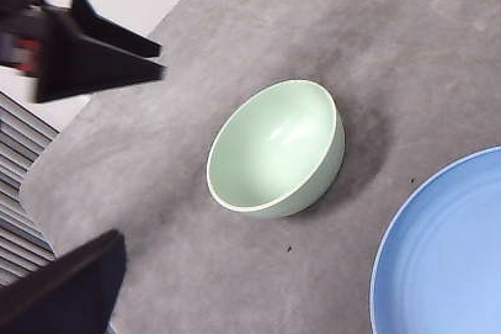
Suppose you stand behind the camera facing the same way. Which shoulder, right or left, is the blue plate at (x=462, y=330) closer to?
Options: right | left
Answer: right
Splitting the image down the middle, would the right piece hold more or less of the blue plate at (x=462, y=330) than the left piece?
Options: less | more
Answer: more
